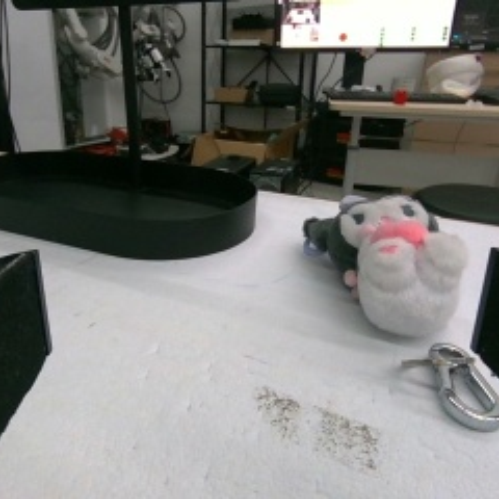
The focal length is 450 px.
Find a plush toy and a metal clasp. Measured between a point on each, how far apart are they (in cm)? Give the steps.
Plush toy: at (400, 260), depth ≈ 21.0 cm
Metal clasp: at (452, 362), depth ≈ 20.2 cm
Gap in the image plane ≈ 5.0 cm
Depth gap = 21.0 - 20.2 = 0.8 cm
Distance = √(gap in the image plane² + depth gap²) = √(5.0² + 0.8²) = 5.1 cm
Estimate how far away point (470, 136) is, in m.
2.03
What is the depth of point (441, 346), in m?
0.21
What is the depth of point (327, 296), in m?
0.27
